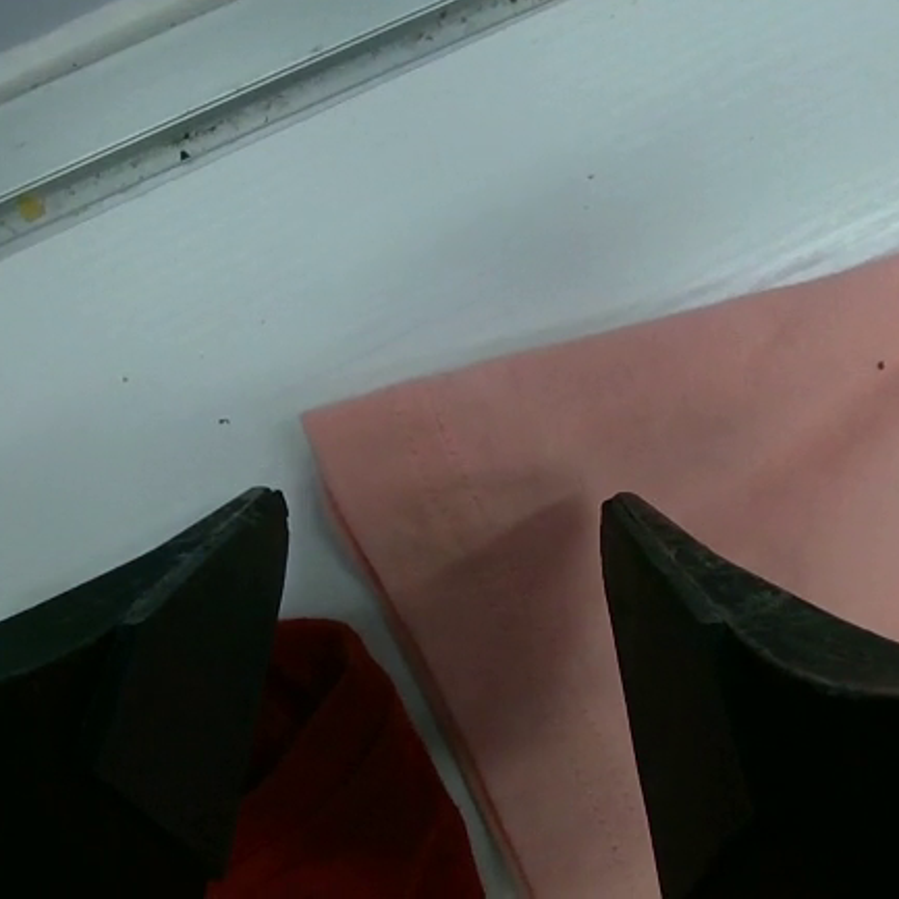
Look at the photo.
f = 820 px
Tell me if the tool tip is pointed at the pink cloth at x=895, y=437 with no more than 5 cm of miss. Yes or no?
no
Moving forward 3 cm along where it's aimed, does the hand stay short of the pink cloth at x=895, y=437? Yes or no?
no
